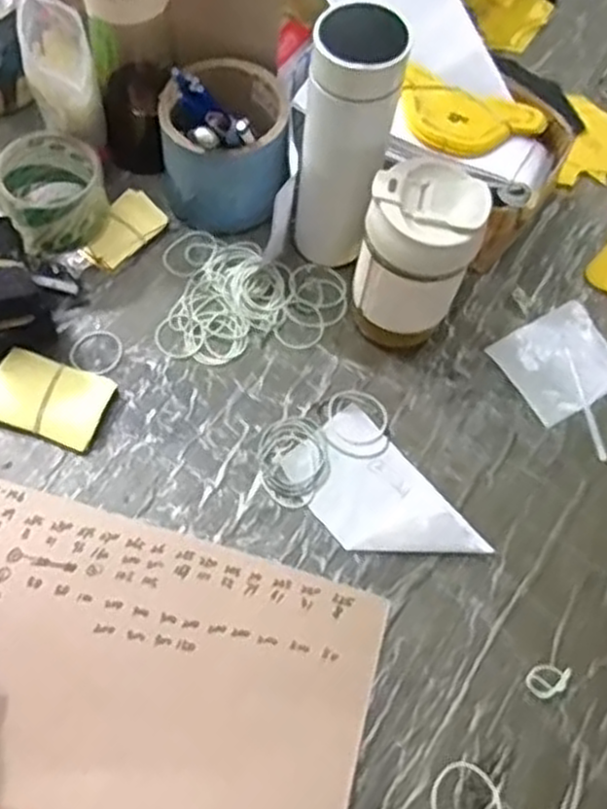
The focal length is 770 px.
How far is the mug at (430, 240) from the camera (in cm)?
59.1
